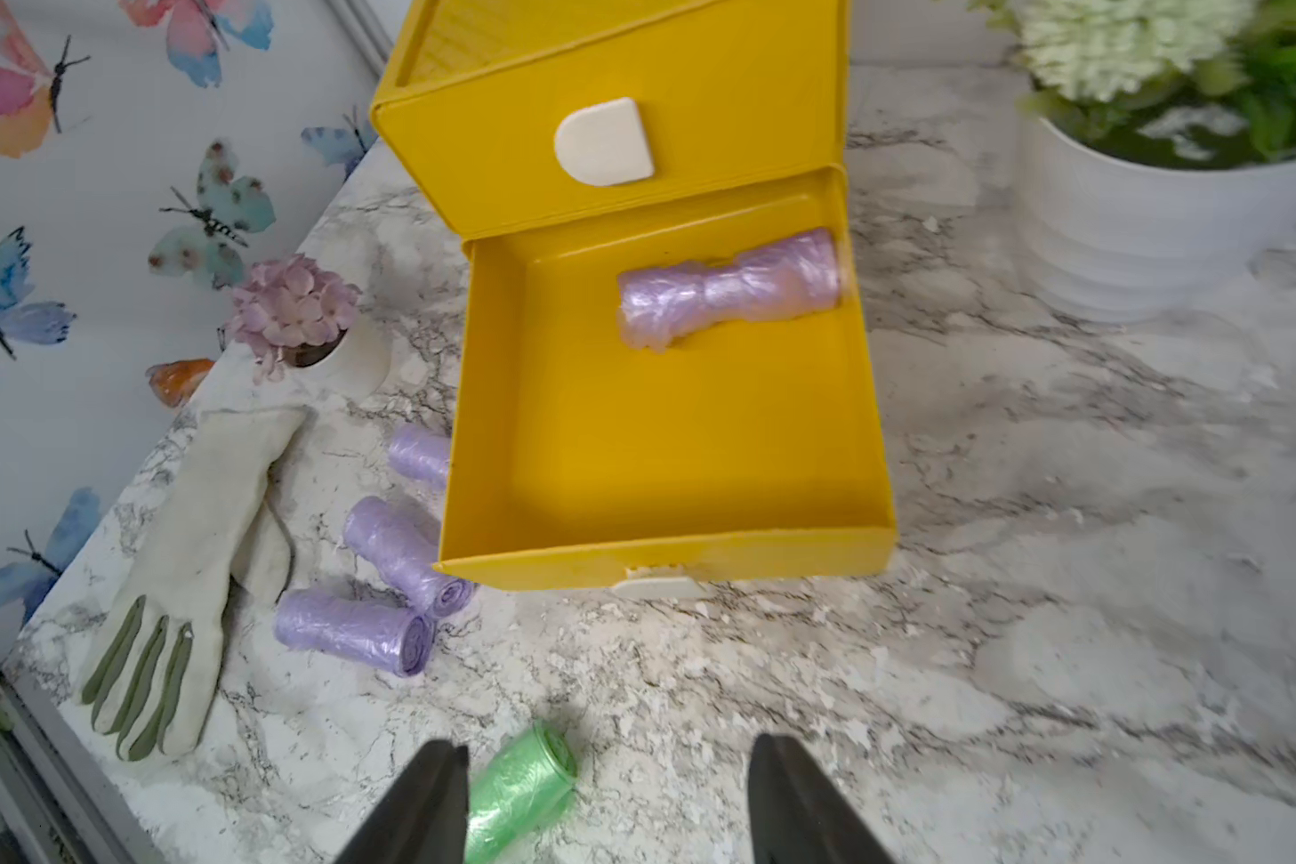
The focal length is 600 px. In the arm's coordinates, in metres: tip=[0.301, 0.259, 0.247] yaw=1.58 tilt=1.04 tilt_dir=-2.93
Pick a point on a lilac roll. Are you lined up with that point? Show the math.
Lilac roll: at (779, 282)
Spot straight below the gripper: (754, 809)
Error right in the image ≈ 0.050 m
Error up in the image ≈ 0.199 m
Image right, in the arm's axes = (cos(yaw), sin(yaw)) = (cos(1.58), sin(1.58)) = (-0.009, 1.000)
Image up, in the arm's axes = (-sin(yaw), cos(yaw)) = (-1.000, -0.009)
Move = error right * image right + error up * image up = 0.050 * (-0.009, 1.000) + 0.199 * (-1.000, -0.009) = (-0.199, 0.048) m
Target = tip + move = (0.301, 0.259) + (-0.199, 0.048) = (0.102, 0.307) m
Distance to move = sqrt((-0.199)^2 + 0.048^2) = 0.205 m
Lined up (within 0.02 m)? 0.205 >= 0.02, so no
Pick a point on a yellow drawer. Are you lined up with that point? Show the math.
Yellow drawer: at (672, 8)
Spot straight below the gripper: (754, 809)
Error right in the image ≈ 0.025 m (measured parallel to the ground, though from here the point appears left of the landing spot)
Error up in the image ≈ 0.217 m
Image right, in the arm's axes = (cos(yaw), sin(yaw)) = (cos(1.58), sin(1.58)) = (-0.009, 1.000)
Image up, in the arm's axes = (-sin(yaw), cos(yaw)) = (-1.000, -0.009)
Move = error right * image right + error up * image up = 0.025 * (-0.009, 1.000) + 0.217 * (-1.000, -0.009) = (-0.217, 0.023) m
Target = tip + move = (0.301, 0.259) + (-0.217, 0.023) = (0.084, 0.282) m
Distance to move = sqrt((-0.217)^2 + 0.023^2) = 0.218 m
Lined up (within 0.02 m)? 0.218 >= 0.02, so no
